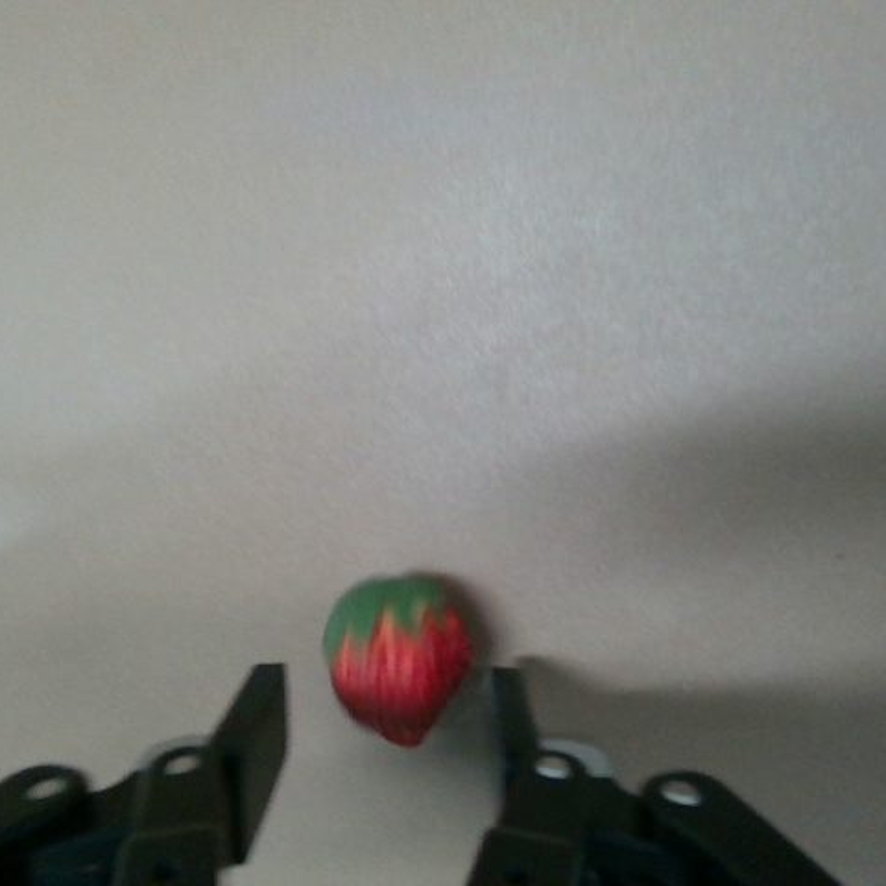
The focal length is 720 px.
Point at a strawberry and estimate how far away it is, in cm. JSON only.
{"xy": [397, 645], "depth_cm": 14.9}
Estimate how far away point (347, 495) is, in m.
0.17
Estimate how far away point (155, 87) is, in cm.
18.1
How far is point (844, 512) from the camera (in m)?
0.13
